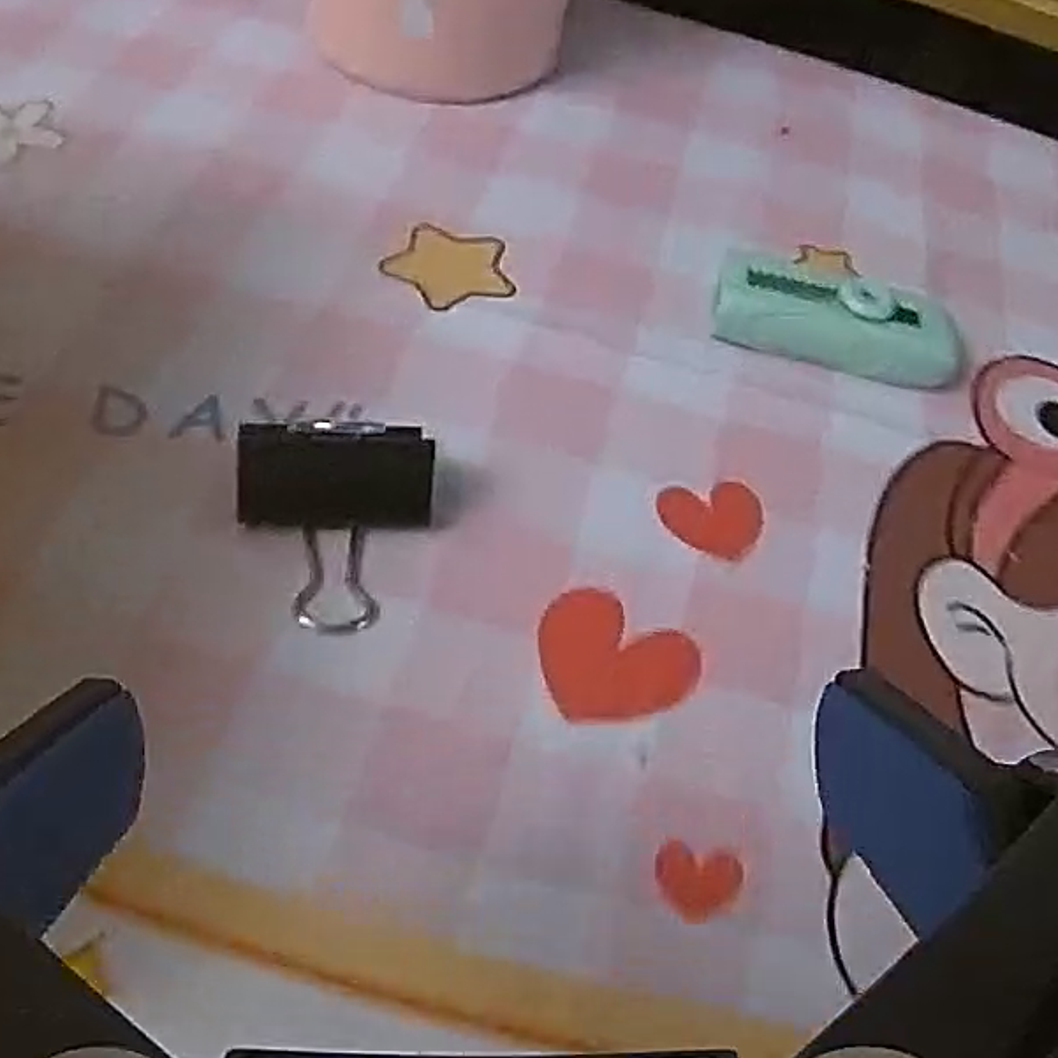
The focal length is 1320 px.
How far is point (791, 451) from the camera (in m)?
0.323
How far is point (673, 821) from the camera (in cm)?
24.3
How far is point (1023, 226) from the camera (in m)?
0.418
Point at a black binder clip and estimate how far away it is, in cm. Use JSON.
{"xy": [312, 479], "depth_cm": 27.8}
